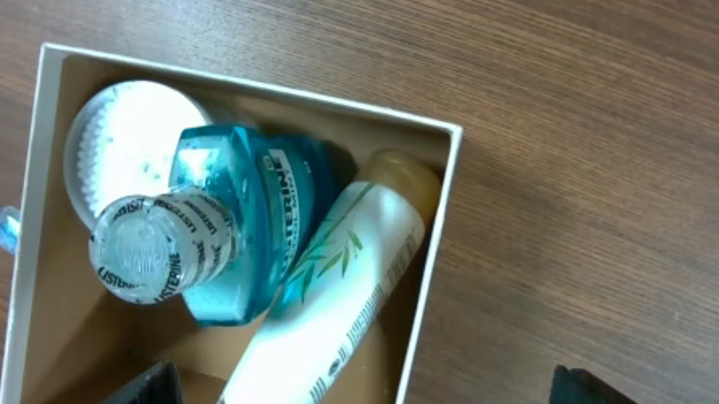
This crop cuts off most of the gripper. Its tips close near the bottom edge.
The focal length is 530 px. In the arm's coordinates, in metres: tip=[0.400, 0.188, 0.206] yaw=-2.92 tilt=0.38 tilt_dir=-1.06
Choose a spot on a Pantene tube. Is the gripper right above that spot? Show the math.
Pantene tube: pixel (369, 238)
Going straight down, the gripper lands at: (419, 246)
Offset right in the picture ≈ -0.021 m
Offset up in the picture ≈ 0.008 m
Picture right, in the arm's axes = (cos(yaw), sin(yaw)) = (cos(-2.92), sin(-2.92)) = (-0.976, -0.220)
Picture up, in the arm's axes = (-sin(yaw), cos(yaw)) = (0.220, -0.976)
Move = offset right × picture right + offset up × picture up = -0.021 × (-0.976, -0.220) + 0.008 × (0.220, -0.976) = (0.022, -0.003) m
Target = tip + move = (0.400, 0.188) + (0.022, -0.003) = (0.422, 0.185) m
Distance to move = √(0.022² + (-0.003)²) = 0.022 m
Lined up (within 0.02 m)? 0.022 ≥ 0.02, so no
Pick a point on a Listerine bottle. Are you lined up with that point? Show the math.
Listerine bottle: pixel (202, 241)
Going straight down, the gripper lands at: (419, 246)
Offset right in the picture ≈ -0.060 m
Offset up in the picture ≈ 0.018 m
Picture right, in the arm's axes = (cos(yaw), sin(yaw)) = (cos(-2.92), sin(-2.92)) = (-0.976, -0.220)
Picture up, in the arm's axes = (-sin(yaw), cos(yaw)) = (0.220, -0.976)
Move = offset right × picture right + offset up × picture up = -0.060 × (-0.976, -0.220) + 0.018 × (0.220, -0.976) = (0.063, -0.004) m
Target = tip + move = (0.400, 0.188) + (0.063, -0.004) = (0.463, 0.184) m
Distance to move = √(0.063² + (-0.004)²) = 0.063 m
Lined up (within 0.02 m)? 0.063 ≥ 0.02, so no
